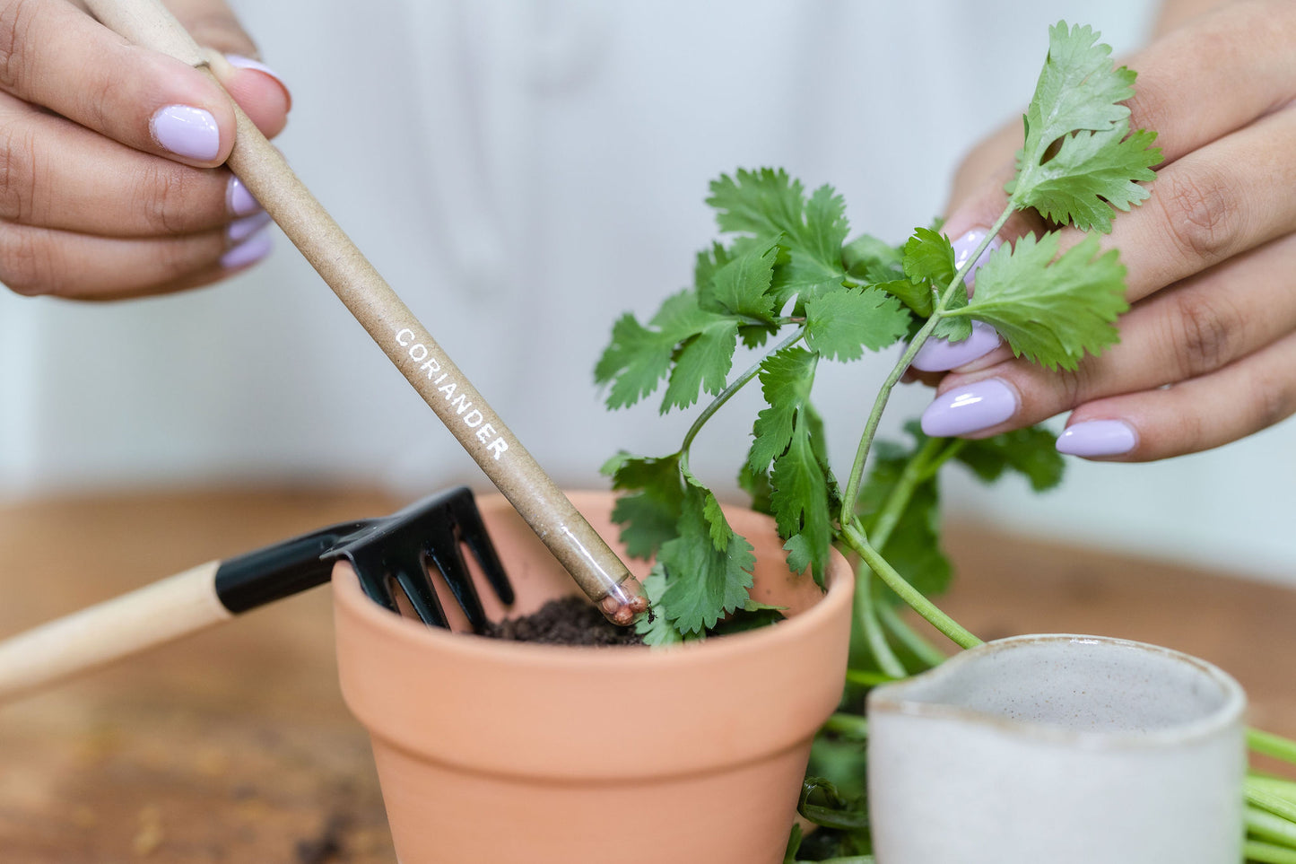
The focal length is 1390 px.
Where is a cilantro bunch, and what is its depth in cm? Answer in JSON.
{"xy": [849, 318], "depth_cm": 22.9}
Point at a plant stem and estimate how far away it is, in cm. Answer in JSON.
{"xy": [903, 365], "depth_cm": 23.1}
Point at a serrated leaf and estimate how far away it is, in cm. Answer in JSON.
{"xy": [1080, 136], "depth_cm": 23.9}
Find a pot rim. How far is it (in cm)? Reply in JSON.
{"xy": [594, 654], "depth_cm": 19.7}
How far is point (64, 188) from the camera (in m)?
0.286
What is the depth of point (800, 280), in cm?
25.4
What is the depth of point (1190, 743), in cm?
18.4
